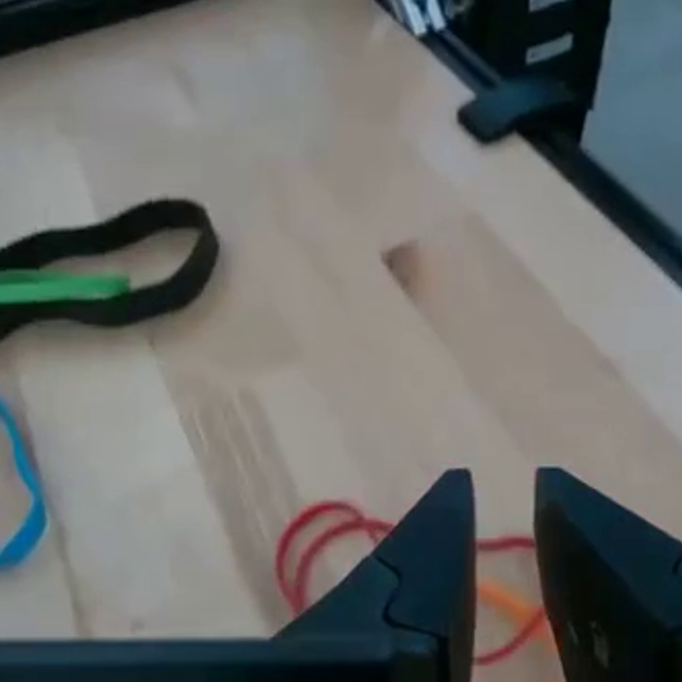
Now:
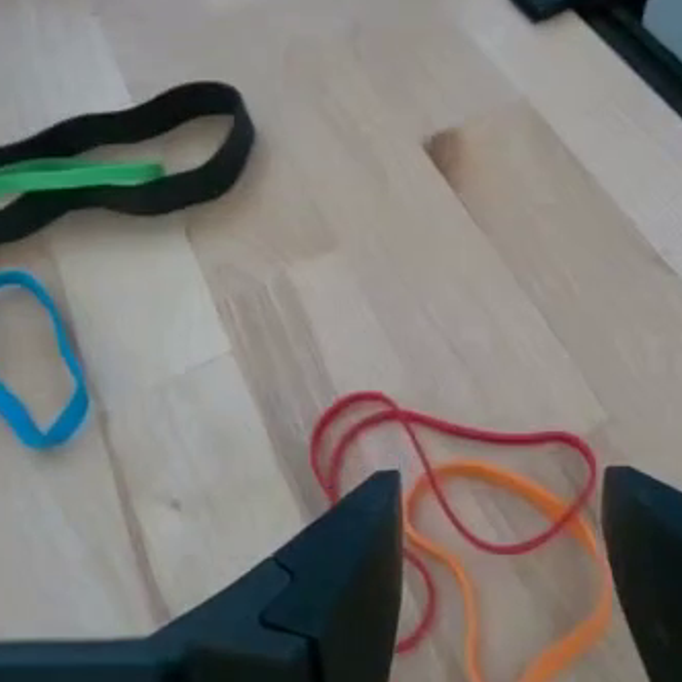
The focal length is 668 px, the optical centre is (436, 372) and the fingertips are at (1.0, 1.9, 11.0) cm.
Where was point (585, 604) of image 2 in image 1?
out of view
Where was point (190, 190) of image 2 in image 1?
[154, 302]
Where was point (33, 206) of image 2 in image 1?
out of view
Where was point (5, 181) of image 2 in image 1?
out of view
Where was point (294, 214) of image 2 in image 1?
[258, 324]
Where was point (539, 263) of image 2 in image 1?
[496, 370]
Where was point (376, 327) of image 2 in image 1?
[340, 435]
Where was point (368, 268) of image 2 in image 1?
[330, 376]
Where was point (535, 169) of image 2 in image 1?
[488, 280]
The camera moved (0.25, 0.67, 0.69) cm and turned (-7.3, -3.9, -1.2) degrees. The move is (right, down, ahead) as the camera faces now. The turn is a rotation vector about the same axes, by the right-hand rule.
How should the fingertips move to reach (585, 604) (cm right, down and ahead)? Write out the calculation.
Match in image 1: out of view, so can't triangulate
Depth by eye ≈ 17.1 cm
Right of the camera = (x - centre x) · depth / focal length = (585 - 436) · 17.1 / 668 = 3.8 cm
Down from the camera = (y - centre y) · depth / focal length = (604 - 372) · 17.1 / 668 = 5.9 cm
From the fingertips = (right, down, depth) - fingertips = (3.8, 5.9, 17.1) - (1.0, 1.9, 11.0) = (2.8, 4.0, 6.1) cm
Between the fingers? no
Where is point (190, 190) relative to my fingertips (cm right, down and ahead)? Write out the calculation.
Match in image 1: (154, 302)
Lens distortion: small, but the point shifts too little to triangulate reliably
Depth by eye ≈ 24.3 cm
Right of the camera = (x - centre x) · depth / focal length = (190 - 436) · 24.3 / 668 = -8.9 cm
Down from the camera = (y - centre y) · depth / focal length = (190 - 372) · 24.3 / 668 = -6.6 cm
From the fingertips = (right, down, depth) - fingertips = (-8.9, -6.6, 24.3) - (1.0, 1.9, 11.0) = (-9.9, -8.5, 13.3) cm
Between the fingers? no
